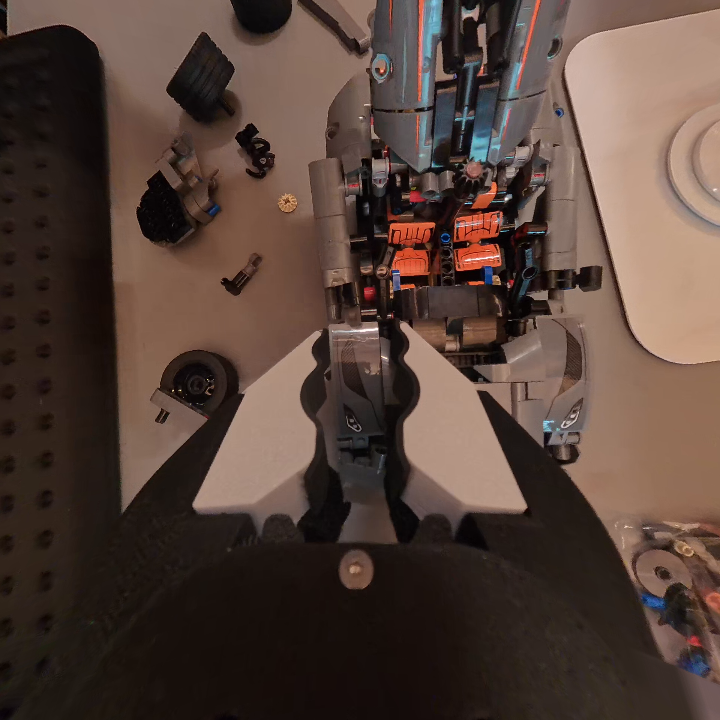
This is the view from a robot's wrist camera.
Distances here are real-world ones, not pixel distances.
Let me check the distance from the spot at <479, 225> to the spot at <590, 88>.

0.151 meters.

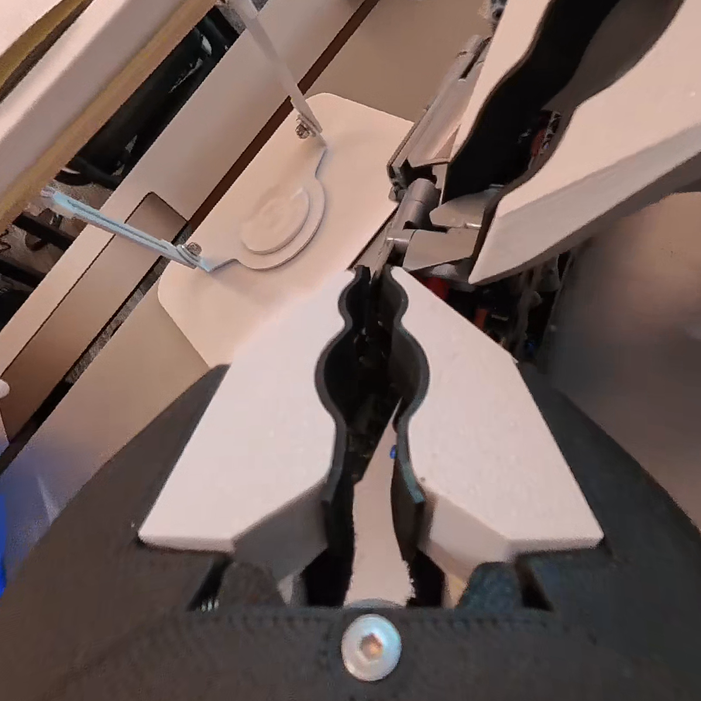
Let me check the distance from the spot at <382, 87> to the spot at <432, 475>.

0.368 meters.

